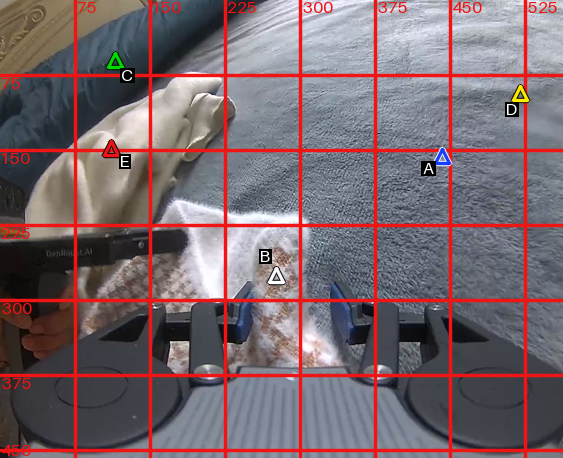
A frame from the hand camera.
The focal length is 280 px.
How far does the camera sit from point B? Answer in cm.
Approximately 13cm.
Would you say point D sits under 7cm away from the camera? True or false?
False.
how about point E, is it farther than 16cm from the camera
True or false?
True.
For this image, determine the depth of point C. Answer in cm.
Approximately 57cm.
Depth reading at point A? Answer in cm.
Approximately 16cm.
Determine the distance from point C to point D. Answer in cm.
Approximately 84cm.
